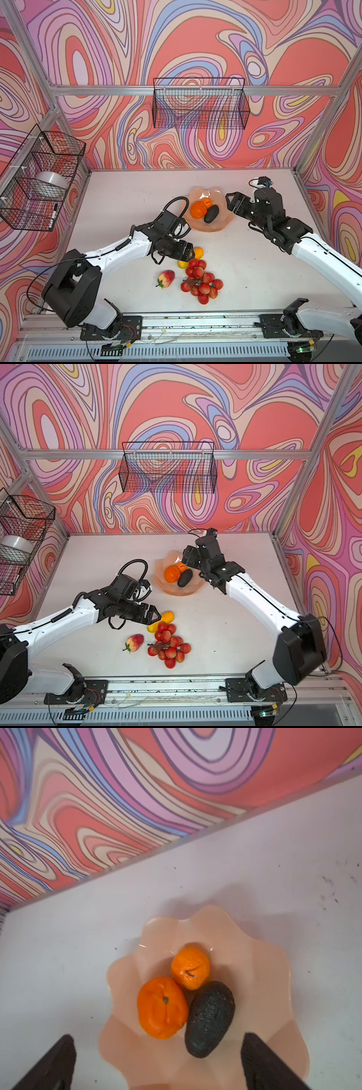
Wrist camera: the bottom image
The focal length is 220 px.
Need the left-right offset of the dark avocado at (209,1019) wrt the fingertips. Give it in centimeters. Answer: right 6 cm
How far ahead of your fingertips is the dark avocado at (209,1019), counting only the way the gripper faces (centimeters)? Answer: around 12 cm
